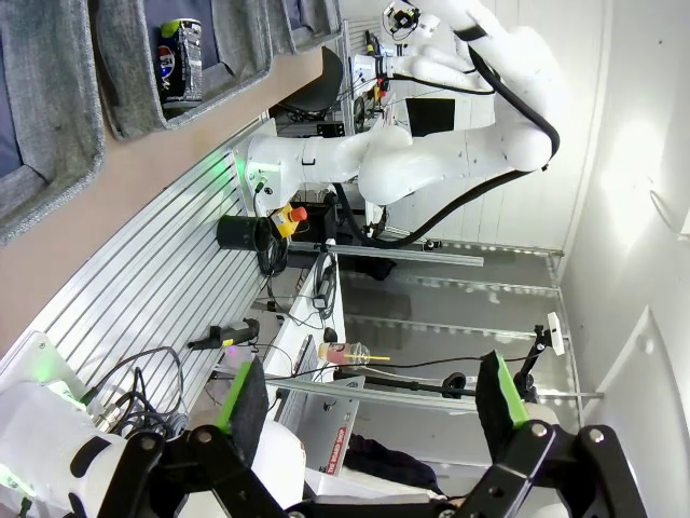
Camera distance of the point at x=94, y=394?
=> 0.47 metres
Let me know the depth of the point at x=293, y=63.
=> 0.79 metres
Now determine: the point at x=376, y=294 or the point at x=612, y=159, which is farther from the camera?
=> the point at x=376, y=294
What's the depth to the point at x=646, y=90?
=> 1.90 metres
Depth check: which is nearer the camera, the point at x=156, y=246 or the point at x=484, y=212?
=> the point at x=156, y=246
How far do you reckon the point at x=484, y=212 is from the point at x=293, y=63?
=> 3.29 metres
